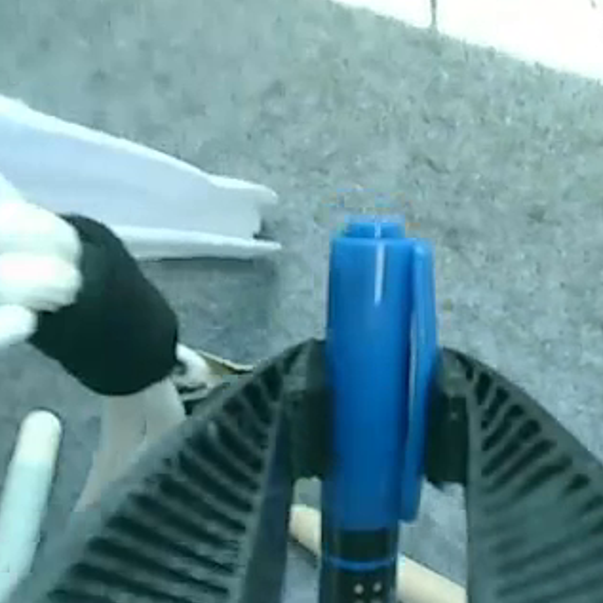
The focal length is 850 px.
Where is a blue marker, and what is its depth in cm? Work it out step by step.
Position in the image: (381, 350)
Opposite edges: (333, 440), (420, 443)
Size in pixels = √((420 - 333)² + (443 - 440)²) = 87 px
True size ≈ 1.2 cm
Distance from the camera = focal length · true size / size in pixels = 850 · 1.2 / 87 = 11.7 cm
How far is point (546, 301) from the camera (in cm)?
27.5
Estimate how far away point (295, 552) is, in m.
0.249
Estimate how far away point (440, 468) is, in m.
0.118
